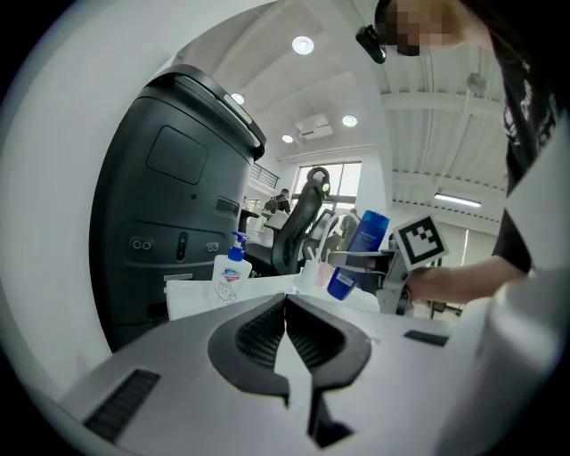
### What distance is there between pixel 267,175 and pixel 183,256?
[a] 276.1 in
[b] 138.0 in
a

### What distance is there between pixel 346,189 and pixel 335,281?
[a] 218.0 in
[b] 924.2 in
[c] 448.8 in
a

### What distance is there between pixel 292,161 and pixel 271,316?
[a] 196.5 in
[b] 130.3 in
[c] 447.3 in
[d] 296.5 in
d

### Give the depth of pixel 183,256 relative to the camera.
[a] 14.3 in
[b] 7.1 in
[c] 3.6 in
a

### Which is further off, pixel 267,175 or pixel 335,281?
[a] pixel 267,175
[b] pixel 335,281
a

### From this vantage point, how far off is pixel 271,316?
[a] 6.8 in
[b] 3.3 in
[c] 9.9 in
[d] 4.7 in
b

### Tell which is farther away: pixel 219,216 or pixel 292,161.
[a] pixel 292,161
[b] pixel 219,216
a

